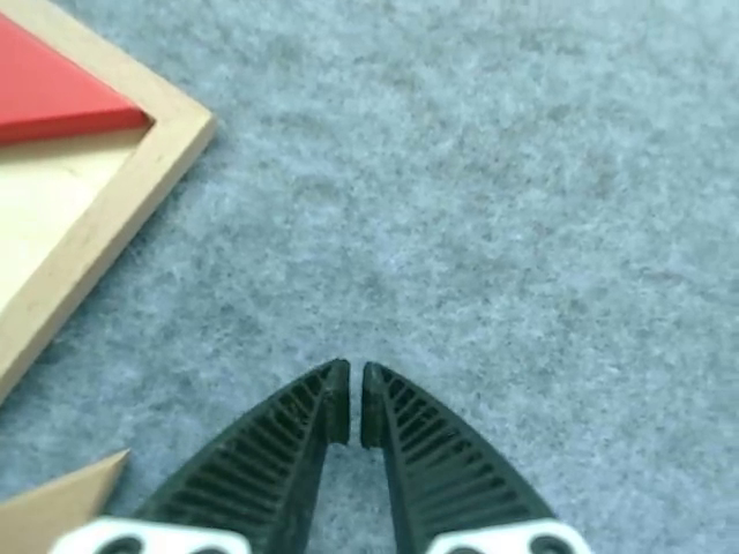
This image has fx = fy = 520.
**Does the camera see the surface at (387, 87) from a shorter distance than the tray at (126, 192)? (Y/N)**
N.

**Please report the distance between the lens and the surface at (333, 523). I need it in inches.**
The surface at (333, 523) sits about 5 in away.

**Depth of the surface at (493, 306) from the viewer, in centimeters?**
Approximately 14 cm.

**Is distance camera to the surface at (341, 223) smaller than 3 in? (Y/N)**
N.

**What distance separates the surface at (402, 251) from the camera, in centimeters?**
The camera is 14 cm from the surface at (402, 251).

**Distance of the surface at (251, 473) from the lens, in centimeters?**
That's 9 cm.

